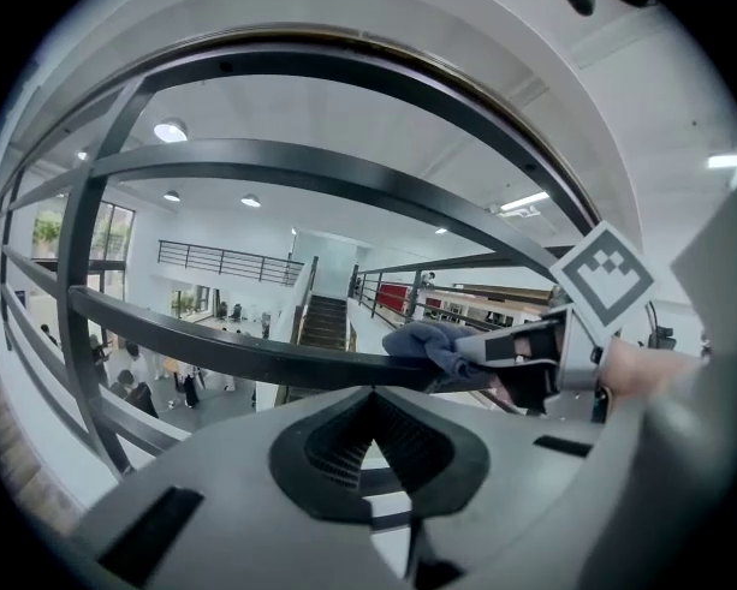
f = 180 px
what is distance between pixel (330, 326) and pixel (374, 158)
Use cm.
Straight line: 472.8 cm.

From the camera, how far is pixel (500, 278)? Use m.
Its depth is about 4.699 m.

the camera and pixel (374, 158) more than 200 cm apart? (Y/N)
Y

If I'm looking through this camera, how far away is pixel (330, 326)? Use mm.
Estimated at 5332 mm.

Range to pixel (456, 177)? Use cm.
The camera is 352.2 cm from pixel (456, 177).

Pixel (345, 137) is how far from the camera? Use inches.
Around 128.4 in.

